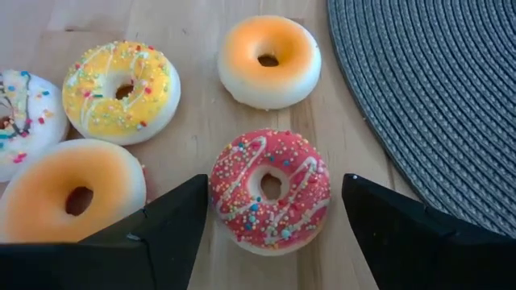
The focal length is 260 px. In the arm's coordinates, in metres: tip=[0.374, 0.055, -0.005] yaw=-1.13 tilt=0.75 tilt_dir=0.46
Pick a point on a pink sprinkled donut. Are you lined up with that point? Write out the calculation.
Pink sprinkled donut: pixel (270, 189)
Where the gripper would land if it went straight down: (281, 188)
Offset right in the image ≈ -0.004 m
Offset up in the image ≈ -0.002 m
Image right, in the arm's axes = (cos(yaw), sin(yaw)) = (cos(-1.13), sin(-1.13)) = (0.427, -0.904)
Image up, in the arm's axes = (-sin(yaw), cos(yaw)) = (0.904, 0.427)
Move = offset right * image right + offset up * image up = -0.004 * (0.427, -0.904) + (-0.002) * (0.904, 0.427) = (-0.004, 0.003) m
Target = tip + move = (0.374, 0.055) + (-0.004, 0.003) = (0.370, 0.058) m
Distance to move = sqrt((-0.004)^2 + 0.003^2) = 0.005 m
Lined up (within 0.02 m)? 0.005 < 0.02, so yes
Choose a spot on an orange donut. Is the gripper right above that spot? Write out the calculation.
Orange donut: pixel (268, 60)
Where the gripper would land if it went straight down: (281, 188)
Offset right in the image ≈ -0.005 m
Offset up in the image ≈ 0.061 m
Image right, in the arm's axes = (cos(yaw), sin(yaw)) = (cos(-1.13), sin(-1.13)) = (0.427, -0.904)
Image up, in the arm's axes = (-sin(yaw), cos(yaw)) = (0.904, 0.427)
Move = offset right * image right + offset up * image up = -0.005 * (0.427, -0.904) + 0.061 * (0.904, 0.427) = (0.053, 0.031) m
Target = tip + move = (0.374, 0.055) + (0.053, 0.031) = (0.427, 0.086) m
Distance to move = sqrt(0.053^2 + 0.031^2) = 0.061 m
Lined up (within 0.02 m)? 0.061 >= 0.02, so no
